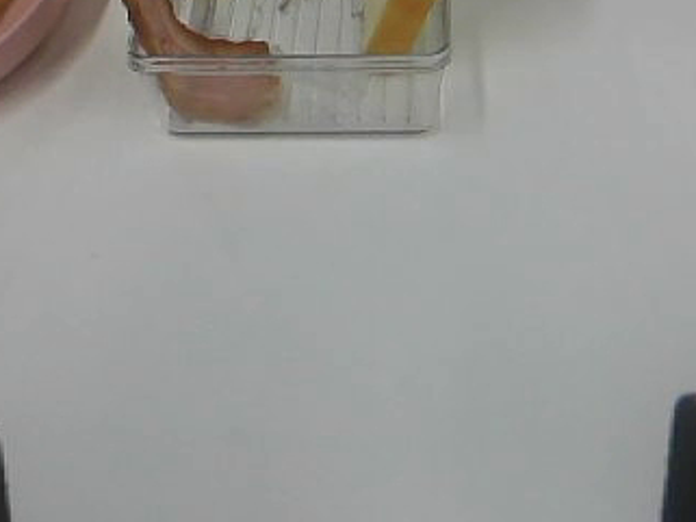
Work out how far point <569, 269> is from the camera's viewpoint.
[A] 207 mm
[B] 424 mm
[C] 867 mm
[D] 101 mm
[B] 424 mm
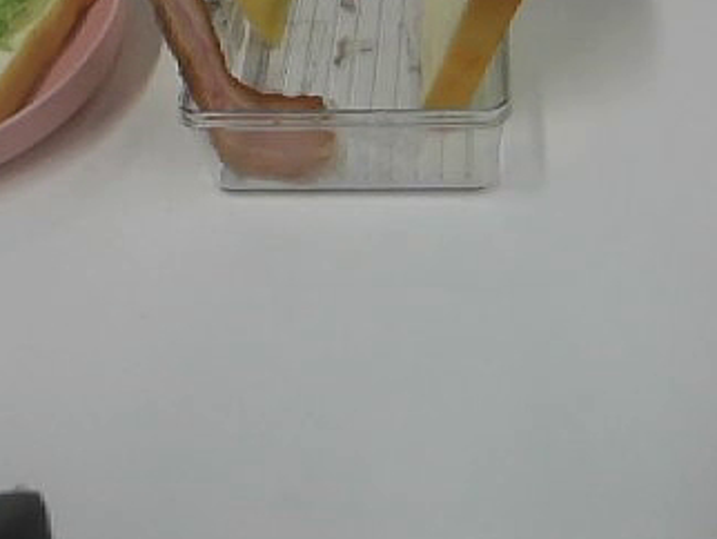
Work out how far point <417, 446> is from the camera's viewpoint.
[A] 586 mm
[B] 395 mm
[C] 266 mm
[B] 395 mm
